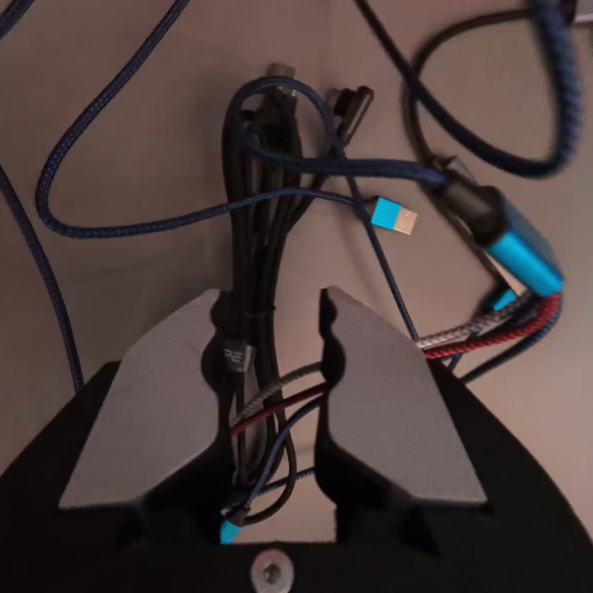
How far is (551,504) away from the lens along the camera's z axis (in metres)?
0.06

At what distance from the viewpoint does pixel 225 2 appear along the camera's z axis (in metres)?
0.17

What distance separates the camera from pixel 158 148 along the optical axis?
0.16 m

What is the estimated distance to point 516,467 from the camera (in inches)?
2.70

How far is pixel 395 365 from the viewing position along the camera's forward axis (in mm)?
93

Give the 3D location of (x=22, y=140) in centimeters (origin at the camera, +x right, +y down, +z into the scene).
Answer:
(-11.2, -6.3, 14.9)

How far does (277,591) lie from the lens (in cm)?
5.0

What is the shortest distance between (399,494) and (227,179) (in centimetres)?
14.1

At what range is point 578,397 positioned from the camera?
9.81 inches

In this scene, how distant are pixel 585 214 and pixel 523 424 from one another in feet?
0.44

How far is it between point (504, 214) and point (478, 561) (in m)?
0.06

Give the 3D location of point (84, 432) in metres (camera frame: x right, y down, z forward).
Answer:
(-0.043, 0.028, 0.071)

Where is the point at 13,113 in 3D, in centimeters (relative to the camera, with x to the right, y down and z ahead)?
(-11.4, -7.3, 14.7)

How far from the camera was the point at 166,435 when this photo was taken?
0.07 metres

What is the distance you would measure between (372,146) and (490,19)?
0.284 ft

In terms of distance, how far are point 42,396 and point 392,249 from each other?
0.18 meters

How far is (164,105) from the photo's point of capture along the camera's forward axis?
0.16 meters
